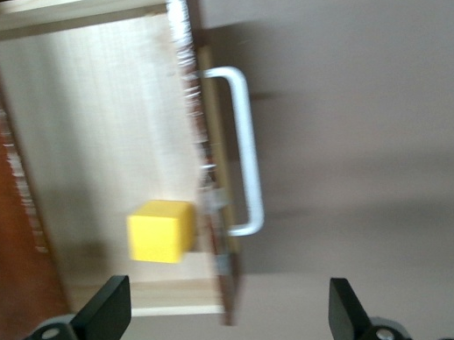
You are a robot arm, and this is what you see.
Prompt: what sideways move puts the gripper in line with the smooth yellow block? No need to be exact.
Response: 8 cm to the left.

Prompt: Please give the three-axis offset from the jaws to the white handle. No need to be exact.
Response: 1 cm to the left / 12 cm up / 16 cm forward.

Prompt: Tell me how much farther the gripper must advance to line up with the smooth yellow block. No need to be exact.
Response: 17 cm.

